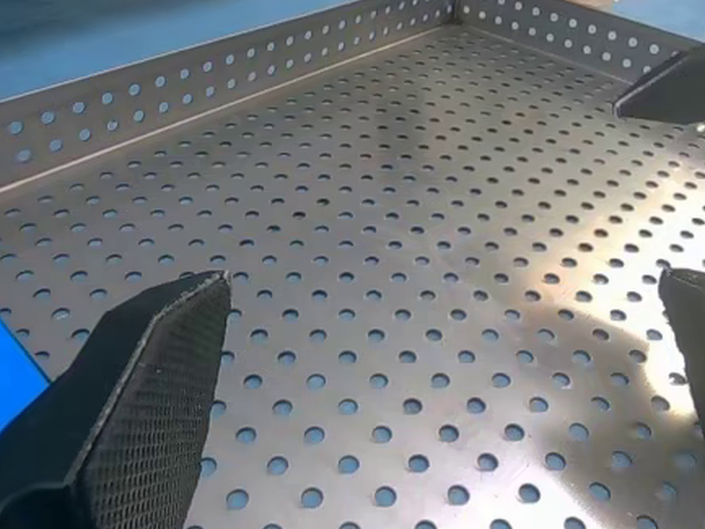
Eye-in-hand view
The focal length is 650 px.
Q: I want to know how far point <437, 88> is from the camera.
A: 41.7 centimetres
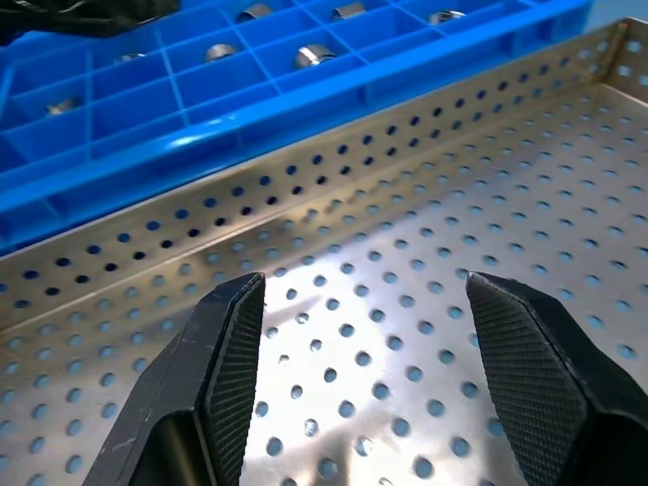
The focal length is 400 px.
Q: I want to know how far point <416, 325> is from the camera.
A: 17.5 centimetres
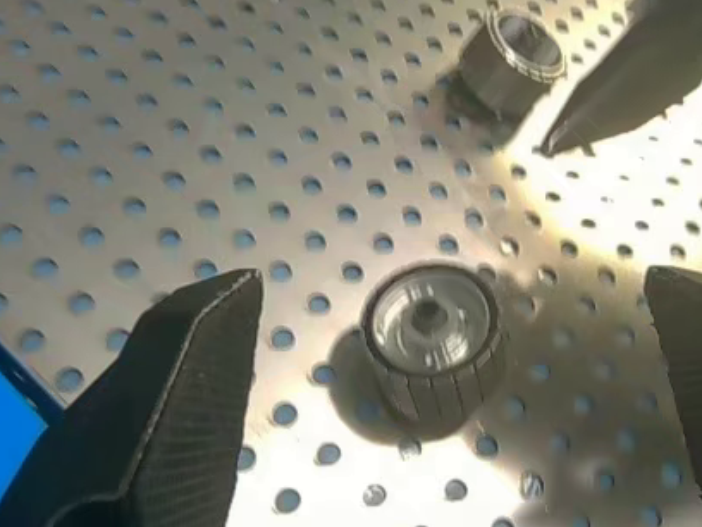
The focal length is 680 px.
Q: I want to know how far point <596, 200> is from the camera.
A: 25.2 centimetres
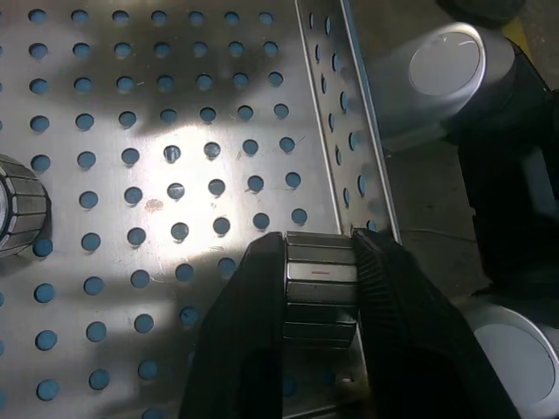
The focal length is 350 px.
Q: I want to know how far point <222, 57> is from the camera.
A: 14.6 centimetres
